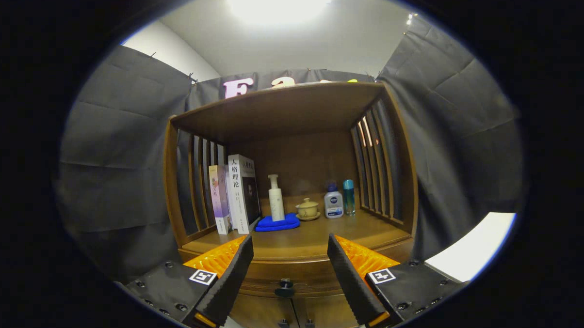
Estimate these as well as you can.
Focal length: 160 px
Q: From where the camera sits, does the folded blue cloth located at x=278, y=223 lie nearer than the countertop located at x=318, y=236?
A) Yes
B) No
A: B
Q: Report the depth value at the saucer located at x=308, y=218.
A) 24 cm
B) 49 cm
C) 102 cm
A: B
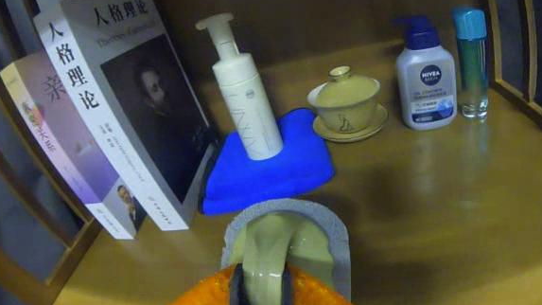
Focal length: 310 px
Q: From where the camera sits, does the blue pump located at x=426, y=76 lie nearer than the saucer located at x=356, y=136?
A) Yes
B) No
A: A
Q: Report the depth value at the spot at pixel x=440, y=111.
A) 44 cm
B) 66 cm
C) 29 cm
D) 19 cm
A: C
